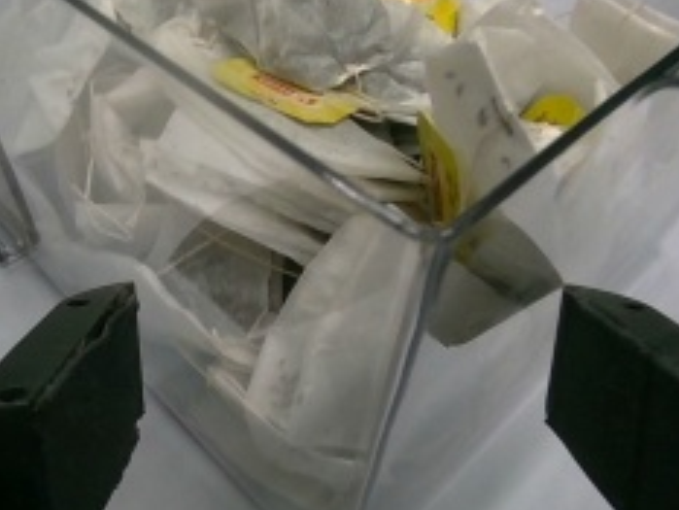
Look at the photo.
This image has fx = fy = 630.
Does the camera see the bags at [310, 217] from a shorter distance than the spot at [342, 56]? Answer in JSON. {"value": true}
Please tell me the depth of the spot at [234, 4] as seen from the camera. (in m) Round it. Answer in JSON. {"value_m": 0.14}
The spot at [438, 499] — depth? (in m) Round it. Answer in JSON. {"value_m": 0.14}
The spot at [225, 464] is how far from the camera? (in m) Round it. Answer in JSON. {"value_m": 0.14}
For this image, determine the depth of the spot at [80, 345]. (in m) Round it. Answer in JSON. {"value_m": 0.07}
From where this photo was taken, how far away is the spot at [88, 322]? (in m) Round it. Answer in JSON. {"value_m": 0.08}
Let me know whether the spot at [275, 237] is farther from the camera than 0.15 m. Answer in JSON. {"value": false}
